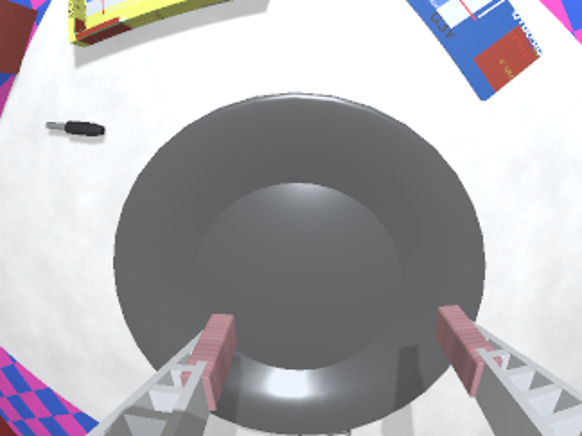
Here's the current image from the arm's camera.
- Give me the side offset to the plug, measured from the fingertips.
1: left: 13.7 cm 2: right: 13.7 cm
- 1
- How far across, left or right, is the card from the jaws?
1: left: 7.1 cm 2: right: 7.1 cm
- 2
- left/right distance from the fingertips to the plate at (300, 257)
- Left: 1.5 cm.
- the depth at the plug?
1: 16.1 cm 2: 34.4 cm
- 1
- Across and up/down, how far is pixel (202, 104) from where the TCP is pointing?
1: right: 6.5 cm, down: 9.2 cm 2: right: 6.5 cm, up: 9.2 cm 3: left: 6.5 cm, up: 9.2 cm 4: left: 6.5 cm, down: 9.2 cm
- 3
